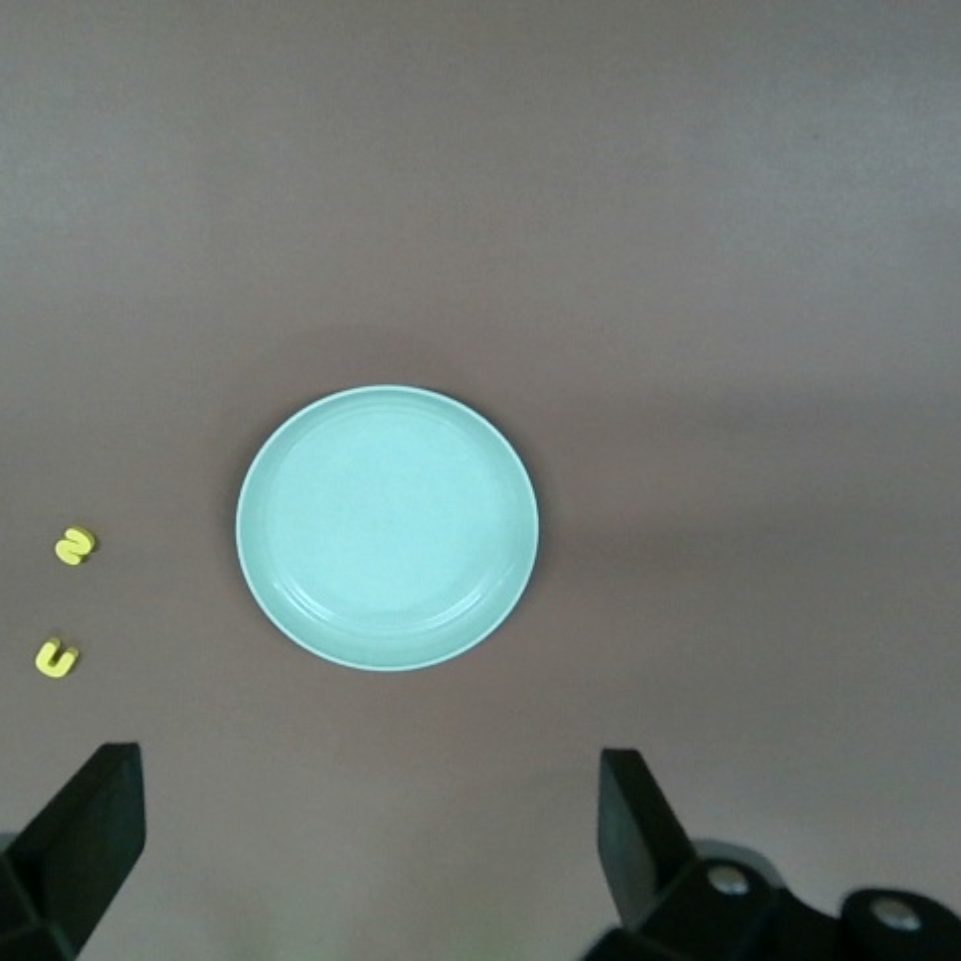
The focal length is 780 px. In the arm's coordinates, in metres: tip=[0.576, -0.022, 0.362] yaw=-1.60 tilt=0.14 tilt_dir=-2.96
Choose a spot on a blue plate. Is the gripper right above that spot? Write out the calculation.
Blue plate: pixel (387, 505)
Spot straight below the gripper: (391, 439)
Error right in the picture ≈ -0.004 m
Error up in the picture ≈ -0.045 m
Picture right, in the arm's axes = (cos(yaw), sin(yaw)) = (cos(-1.60), sin(-1.60)) = (-0.029, -1.000)
Picture up, in the arm's axes = (-sin(yaw), cos(yaw)) = (1.000, -0.029)
Move = error right × picture right + error up × picture up = -0.004 × (-0.029, -1.000) + (-0.045) × (1.000, -0.029) = (-0.045, 0.005) m
Target = tip + move = (0.576, -0.022) + (-0.045, 0.005) = (0.531, -0.017) m
Distance to move = √((-0.045)² + 0.005²) = 0.045 m
Lined up (within 0.02 m)? 0.045 ≥ 0.02, so no
